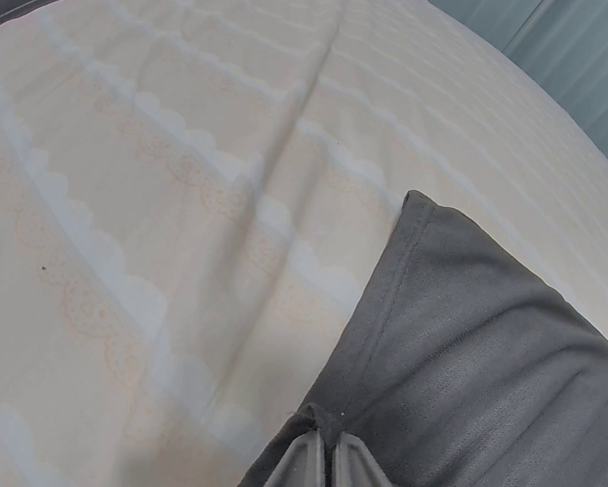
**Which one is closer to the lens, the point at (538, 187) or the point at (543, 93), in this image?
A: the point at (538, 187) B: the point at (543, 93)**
A

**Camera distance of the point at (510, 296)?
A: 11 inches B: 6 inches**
B

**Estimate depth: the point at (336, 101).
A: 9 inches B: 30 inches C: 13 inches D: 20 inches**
A

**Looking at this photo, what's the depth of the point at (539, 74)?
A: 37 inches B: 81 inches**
A

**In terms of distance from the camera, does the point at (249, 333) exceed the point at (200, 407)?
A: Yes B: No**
A

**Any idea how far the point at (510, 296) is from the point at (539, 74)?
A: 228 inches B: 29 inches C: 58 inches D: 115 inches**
C

